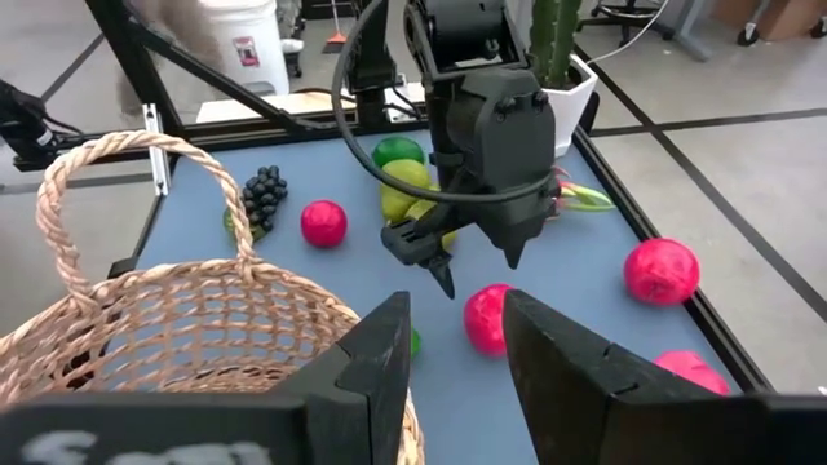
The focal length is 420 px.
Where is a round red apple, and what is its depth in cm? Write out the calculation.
Location: (323, 213)
Opposite edges: (324, 200), (324, 247)
Apparent size = 247 - 200 = 47 px
Actual size ~ 6.5 cm
Distance from the camera = focal length * actual size / apparent size = 420 * 6.5 / 47 = 58.1 cm
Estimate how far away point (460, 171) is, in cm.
34.5
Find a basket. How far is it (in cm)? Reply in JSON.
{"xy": [256, 318], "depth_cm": 42.1}
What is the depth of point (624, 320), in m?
0.518
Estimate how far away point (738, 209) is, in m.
1.834
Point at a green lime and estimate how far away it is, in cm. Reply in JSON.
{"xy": [397, 147], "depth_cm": 67.2}
